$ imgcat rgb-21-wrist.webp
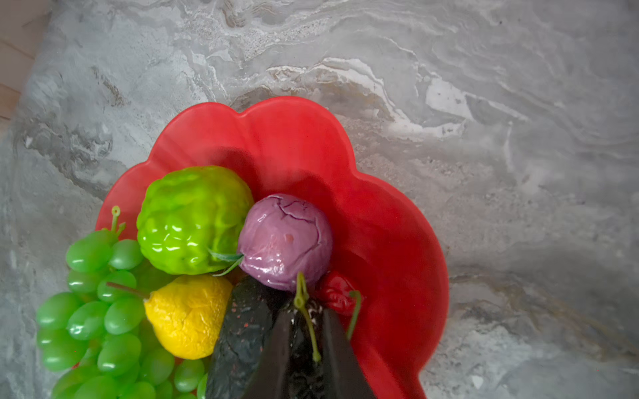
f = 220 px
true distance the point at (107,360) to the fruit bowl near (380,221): 16.1 centimetres.
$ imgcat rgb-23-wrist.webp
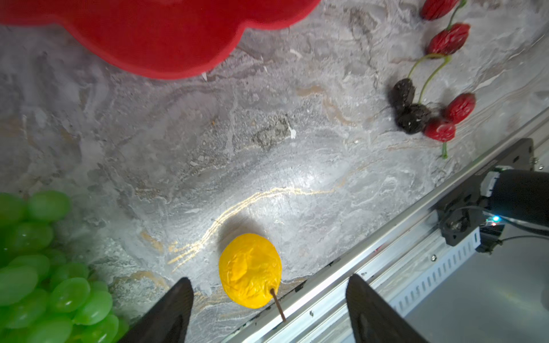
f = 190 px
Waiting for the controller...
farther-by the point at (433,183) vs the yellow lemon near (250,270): 11.2 centimetres.
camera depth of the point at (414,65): 21.3 centimetres.
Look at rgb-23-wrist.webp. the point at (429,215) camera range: 26.0 centimetres.
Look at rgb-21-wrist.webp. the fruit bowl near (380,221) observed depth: 11.9 centimetres.
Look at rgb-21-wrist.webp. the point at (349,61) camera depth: 18.6 centimetres.
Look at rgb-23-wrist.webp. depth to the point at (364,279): 24.2 centimetres.
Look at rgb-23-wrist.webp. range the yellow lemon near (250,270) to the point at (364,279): 17.8 centimetres.
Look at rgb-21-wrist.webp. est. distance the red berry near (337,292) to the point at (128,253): 13.1 centimetres.
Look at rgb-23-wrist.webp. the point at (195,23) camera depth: 12.9 centimetres.
